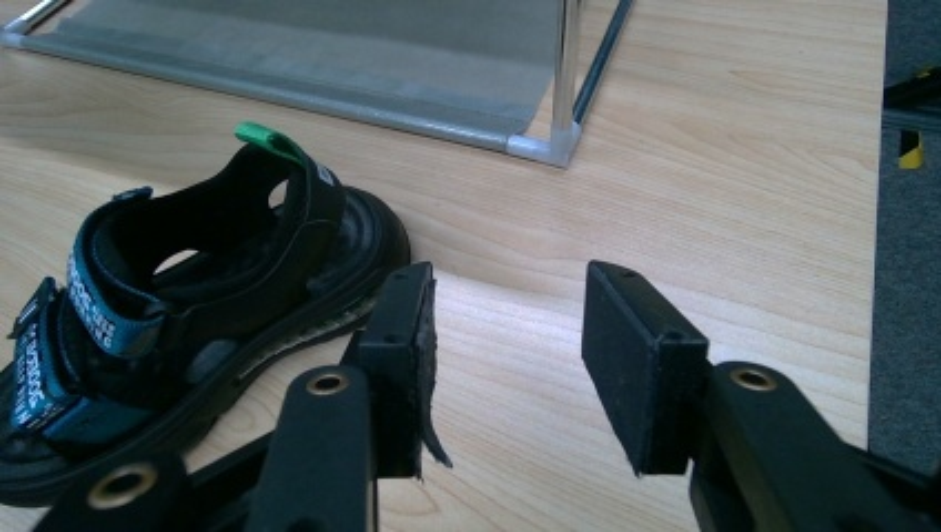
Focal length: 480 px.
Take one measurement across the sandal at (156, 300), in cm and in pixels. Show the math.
Physical size ~ 9.5 cm
Edges: (93, 212), (231, 405)
Size in the image = sqrt((231 - 93)**2 + (405 - 212)**2) = 237 px
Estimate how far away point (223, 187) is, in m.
0.198
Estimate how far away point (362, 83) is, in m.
0.325
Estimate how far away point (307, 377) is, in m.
0.071
